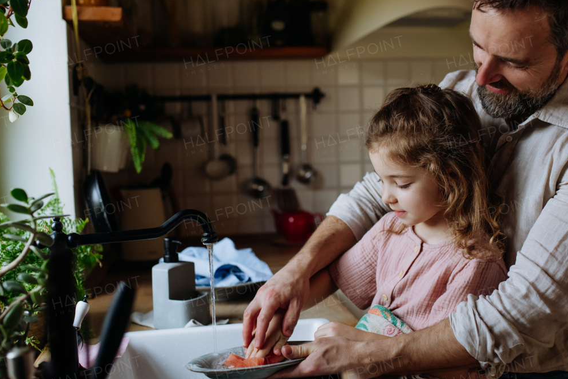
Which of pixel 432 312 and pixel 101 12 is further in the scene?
pixel 101 12

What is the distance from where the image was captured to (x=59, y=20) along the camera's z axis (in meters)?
1.47

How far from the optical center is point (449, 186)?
3.04 ft

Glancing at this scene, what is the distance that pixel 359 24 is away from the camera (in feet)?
6.67

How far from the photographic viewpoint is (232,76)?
7.72ft

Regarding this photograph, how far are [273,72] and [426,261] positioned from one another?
1612 mm

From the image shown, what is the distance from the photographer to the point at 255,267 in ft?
5.10

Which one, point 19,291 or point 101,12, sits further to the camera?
point 101,12

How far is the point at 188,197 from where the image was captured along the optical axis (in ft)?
7.77

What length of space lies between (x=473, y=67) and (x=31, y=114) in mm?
1843

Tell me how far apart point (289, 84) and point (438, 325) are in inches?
69.5

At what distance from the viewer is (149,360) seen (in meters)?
1.08

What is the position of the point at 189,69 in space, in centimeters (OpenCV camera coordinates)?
(-42, -54, 232)

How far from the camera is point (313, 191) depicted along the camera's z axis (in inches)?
96.8

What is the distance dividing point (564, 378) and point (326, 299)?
609mm

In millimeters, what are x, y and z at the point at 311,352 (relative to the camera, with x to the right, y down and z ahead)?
(44, 262, 818)

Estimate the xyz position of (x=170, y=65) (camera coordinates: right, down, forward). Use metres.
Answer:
(-0.51, -0.56, 2.31)

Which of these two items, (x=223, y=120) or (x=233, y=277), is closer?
(x=233, y=277)

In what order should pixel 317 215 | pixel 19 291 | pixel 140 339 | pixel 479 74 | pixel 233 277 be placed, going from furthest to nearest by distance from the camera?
pixel 317 215 > pixel 233 277 > pixel 140 339 > pixel 479 74 > pixel 19 291

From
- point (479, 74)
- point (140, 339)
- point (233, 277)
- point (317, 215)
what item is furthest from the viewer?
point (317, 215)

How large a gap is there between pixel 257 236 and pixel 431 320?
4.96ft

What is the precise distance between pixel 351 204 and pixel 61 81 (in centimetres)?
91

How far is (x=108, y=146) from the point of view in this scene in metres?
1.67
